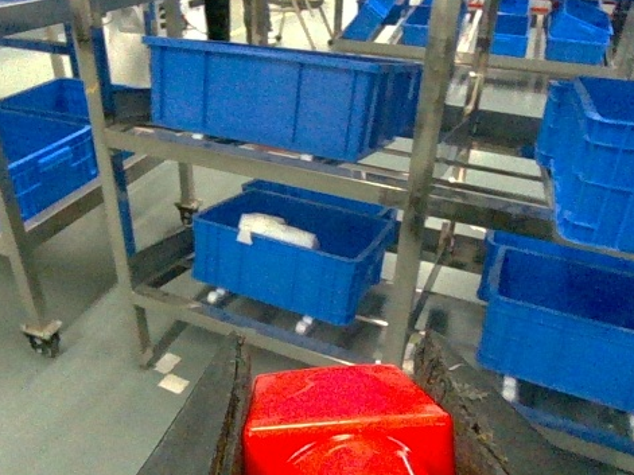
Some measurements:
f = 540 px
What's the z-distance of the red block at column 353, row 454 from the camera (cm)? 8 centimetres
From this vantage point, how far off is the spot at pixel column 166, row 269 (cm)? 141 centimetres
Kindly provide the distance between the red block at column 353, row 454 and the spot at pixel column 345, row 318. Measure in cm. 115 centimetres
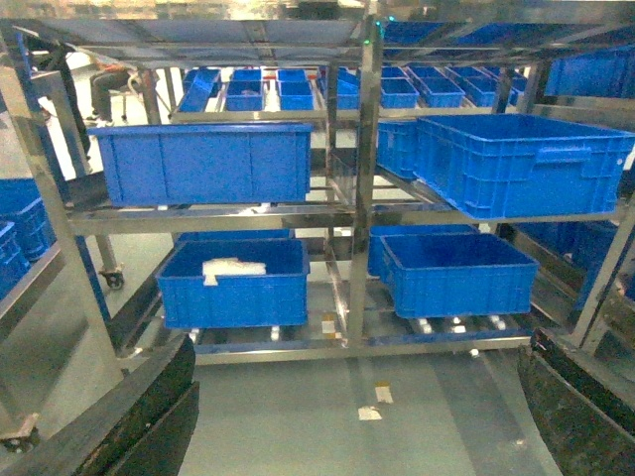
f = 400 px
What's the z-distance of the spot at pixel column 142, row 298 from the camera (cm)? 130 centimetres
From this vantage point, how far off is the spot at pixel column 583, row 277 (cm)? 128 centimetres
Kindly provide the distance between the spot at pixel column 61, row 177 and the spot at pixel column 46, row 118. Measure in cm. 12 centimetres
